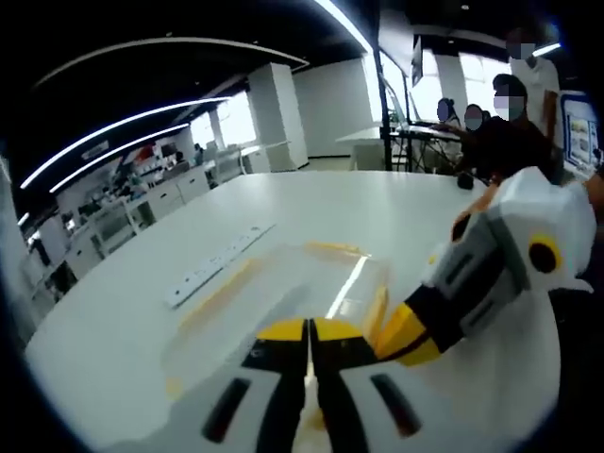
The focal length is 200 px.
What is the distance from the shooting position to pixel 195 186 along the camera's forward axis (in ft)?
6.665

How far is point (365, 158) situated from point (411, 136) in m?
1.666

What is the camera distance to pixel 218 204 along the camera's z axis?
70.4 centimetres

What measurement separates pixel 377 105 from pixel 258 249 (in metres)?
4.604

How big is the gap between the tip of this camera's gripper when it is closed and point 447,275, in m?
0.097

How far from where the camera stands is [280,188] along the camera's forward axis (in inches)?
28.10

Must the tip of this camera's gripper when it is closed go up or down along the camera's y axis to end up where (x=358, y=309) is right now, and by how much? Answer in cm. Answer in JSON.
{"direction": "down", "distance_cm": 5.0}

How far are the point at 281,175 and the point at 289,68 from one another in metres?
4.464

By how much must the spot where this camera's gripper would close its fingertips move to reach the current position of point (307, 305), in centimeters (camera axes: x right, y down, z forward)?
(0.4, 5.1, 11.8)

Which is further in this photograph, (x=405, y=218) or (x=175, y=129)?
(x=175, y=129)

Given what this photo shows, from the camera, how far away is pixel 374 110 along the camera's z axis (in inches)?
148.46

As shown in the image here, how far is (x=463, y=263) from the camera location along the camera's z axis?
97mm

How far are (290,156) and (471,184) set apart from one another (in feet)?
12.875

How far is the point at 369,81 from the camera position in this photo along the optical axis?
3.459m

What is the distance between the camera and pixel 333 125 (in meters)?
4.375

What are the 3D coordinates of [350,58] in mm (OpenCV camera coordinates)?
(1063, -3966, 3409)

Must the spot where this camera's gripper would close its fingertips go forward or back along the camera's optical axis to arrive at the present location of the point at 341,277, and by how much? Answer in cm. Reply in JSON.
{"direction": "forward", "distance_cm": 15.0}

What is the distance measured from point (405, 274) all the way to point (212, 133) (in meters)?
6.838

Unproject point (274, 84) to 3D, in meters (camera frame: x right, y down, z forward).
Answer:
(-0.669, -2.981, 3.400)

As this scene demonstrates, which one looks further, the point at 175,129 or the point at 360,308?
the point at 175,129

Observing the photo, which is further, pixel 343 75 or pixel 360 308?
pixel 343 75

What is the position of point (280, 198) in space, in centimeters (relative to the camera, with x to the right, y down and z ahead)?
(-7.8, -8.5, 61.5)

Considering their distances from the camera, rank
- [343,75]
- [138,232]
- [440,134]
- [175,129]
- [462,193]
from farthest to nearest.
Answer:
[175,129] > [343,75] > [138,232] > [440,134] > [462,193]

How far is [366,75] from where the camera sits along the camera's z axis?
340.5 cm

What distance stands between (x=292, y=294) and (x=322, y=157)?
16.569ft

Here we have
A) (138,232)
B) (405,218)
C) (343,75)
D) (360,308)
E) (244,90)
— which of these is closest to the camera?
(360,308)

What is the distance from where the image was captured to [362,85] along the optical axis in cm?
359.2
